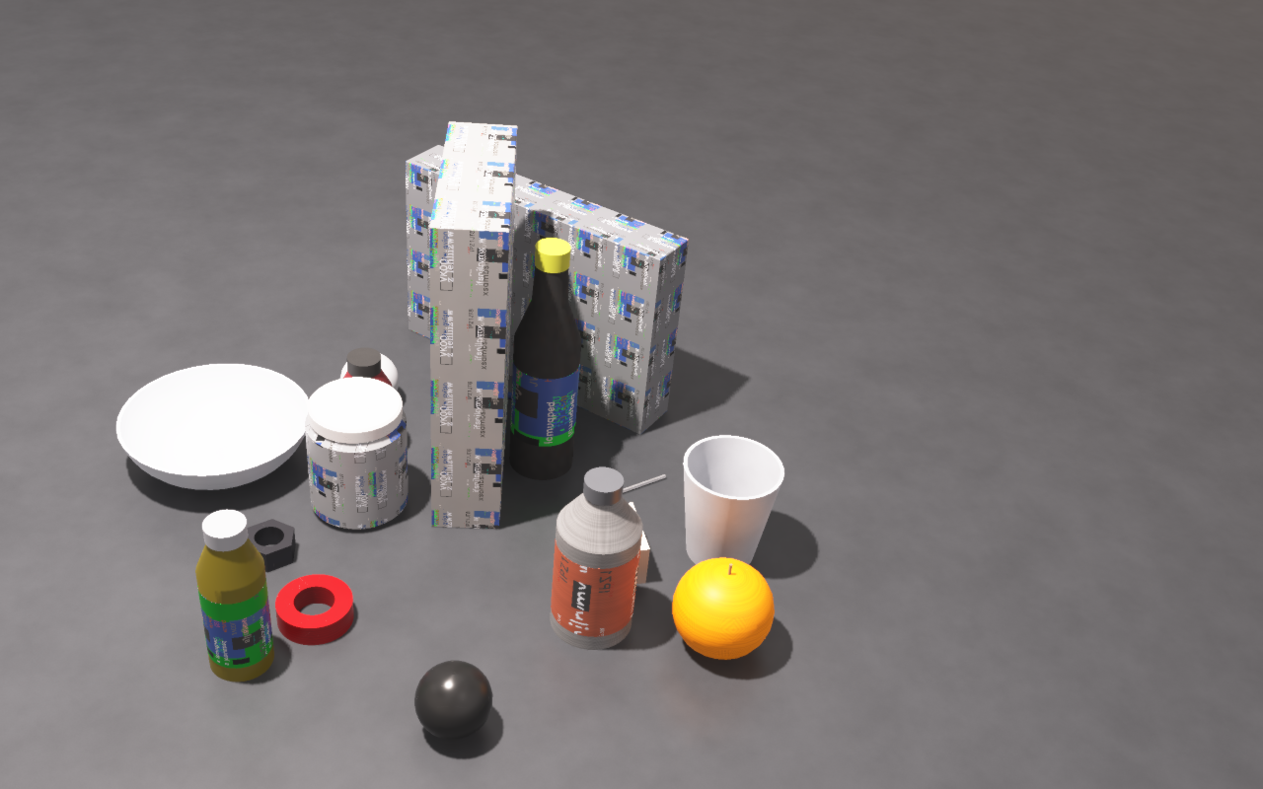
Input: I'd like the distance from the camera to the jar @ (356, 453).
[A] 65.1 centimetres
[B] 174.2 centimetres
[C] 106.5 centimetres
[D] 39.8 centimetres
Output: [C]
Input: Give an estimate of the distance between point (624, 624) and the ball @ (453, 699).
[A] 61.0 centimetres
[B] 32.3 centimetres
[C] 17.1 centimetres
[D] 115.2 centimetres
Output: [C]
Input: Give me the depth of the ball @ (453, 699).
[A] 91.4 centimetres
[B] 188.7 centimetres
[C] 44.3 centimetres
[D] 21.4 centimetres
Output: [A]
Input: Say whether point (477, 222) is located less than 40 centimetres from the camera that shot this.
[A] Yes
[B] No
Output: [B]
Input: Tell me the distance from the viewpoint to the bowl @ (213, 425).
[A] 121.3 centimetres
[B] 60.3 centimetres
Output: [A]
